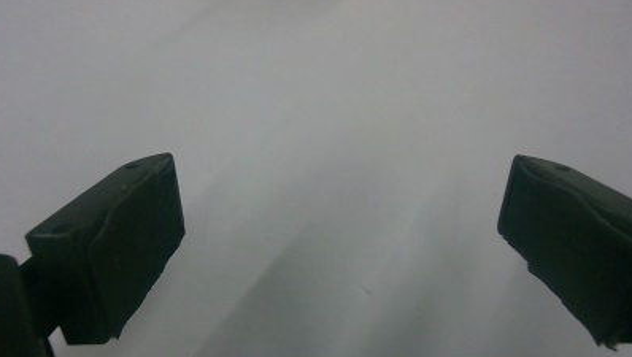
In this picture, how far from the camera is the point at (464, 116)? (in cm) 16.4 centimetres
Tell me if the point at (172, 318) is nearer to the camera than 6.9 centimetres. nope
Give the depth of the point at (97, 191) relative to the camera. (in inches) 2.9 inches
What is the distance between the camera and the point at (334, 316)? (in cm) 12.0 centimetres
